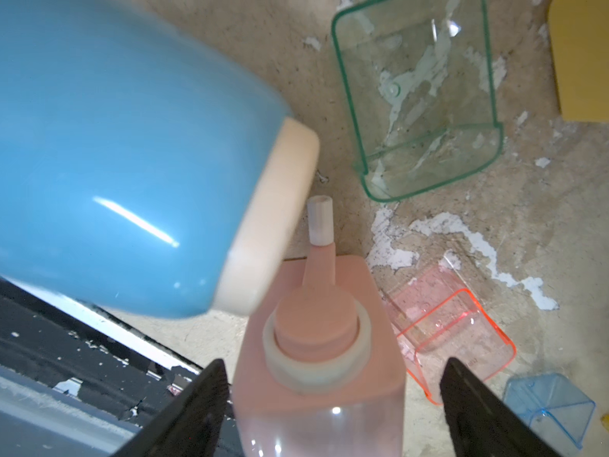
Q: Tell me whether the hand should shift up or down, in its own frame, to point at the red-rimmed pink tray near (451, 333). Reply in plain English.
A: In the gripper's frame, pointing straight at the red-rimmed pink tray near (451, 333) requires the gripper to move down.
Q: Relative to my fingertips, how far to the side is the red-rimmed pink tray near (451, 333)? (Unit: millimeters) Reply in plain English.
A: Taken left-right from the claw, the red-rimmed pink tray near (451, 333) is located 77 millimeters right.
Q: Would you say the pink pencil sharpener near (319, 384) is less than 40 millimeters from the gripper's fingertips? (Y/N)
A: Y
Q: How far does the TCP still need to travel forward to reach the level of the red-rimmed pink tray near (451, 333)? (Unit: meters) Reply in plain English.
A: For the fingertips to be even with the red-rimmed pink tray near (451, 333), the arm must advance 0.065 meters.
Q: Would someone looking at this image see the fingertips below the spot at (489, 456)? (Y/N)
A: N.
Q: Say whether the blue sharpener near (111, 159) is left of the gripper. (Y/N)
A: Y
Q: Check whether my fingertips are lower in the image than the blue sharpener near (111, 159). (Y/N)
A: Y.
